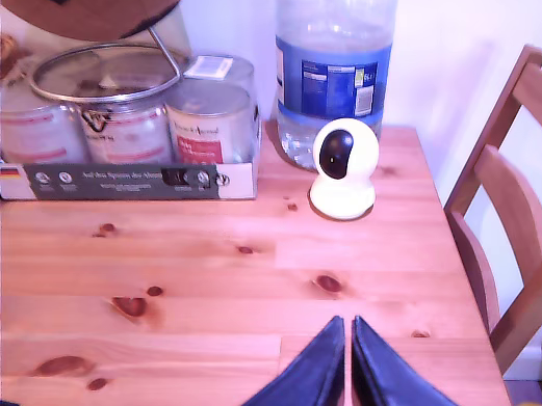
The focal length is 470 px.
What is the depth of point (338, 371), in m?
0.109
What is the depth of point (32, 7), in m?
0.471
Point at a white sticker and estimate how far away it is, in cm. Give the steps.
Location: (211, 68)
Edges: (191, 66), (229, 68)
Apparent size = √((229 - 191)² + (68 - 66)²) = 38 px
Real size ≈ 5.2 cm
Depth = focal length · real size / apparent size = 470 · 5.2 / 38 = 64.3 cm
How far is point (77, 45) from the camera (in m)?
0.666
